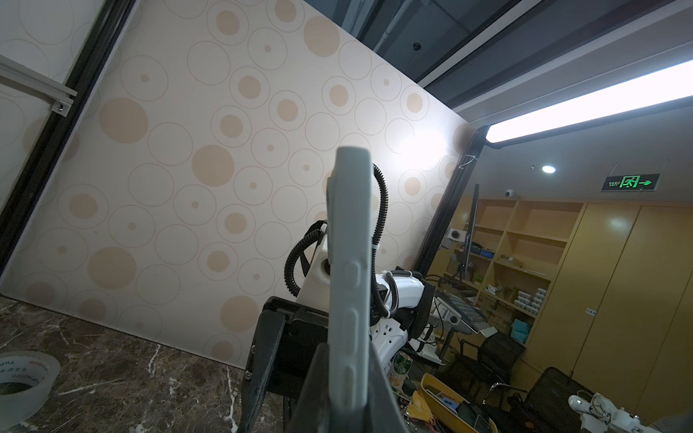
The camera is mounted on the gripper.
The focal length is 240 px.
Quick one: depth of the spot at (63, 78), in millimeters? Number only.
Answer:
544
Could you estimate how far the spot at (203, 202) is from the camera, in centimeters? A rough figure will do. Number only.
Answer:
66
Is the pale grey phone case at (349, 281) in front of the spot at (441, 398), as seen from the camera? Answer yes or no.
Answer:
yes
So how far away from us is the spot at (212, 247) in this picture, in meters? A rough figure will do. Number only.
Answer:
0.68
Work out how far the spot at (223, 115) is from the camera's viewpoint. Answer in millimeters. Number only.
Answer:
656
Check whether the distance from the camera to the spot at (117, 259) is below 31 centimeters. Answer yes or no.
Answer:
no
